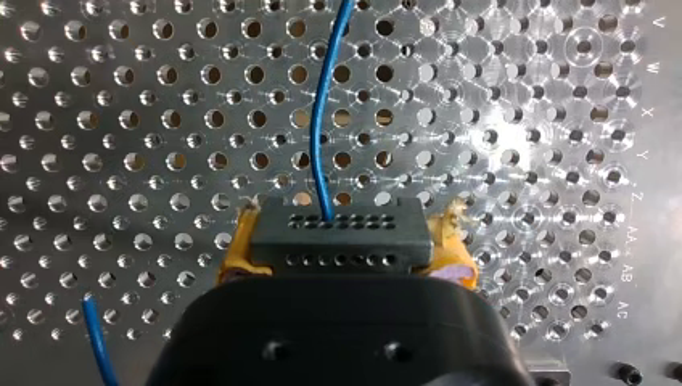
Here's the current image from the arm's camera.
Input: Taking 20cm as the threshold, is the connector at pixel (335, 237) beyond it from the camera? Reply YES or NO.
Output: NO
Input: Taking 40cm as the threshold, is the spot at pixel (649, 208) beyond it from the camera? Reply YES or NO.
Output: NO
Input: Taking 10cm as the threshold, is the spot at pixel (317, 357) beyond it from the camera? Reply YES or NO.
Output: NO
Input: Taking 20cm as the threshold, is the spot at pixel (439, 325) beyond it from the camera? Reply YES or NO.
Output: NO
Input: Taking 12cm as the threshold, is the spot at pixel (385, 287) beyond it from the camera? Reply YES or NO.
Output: NO
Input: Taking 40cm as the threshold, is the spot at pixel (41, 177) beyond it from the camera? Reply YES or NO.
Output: NO
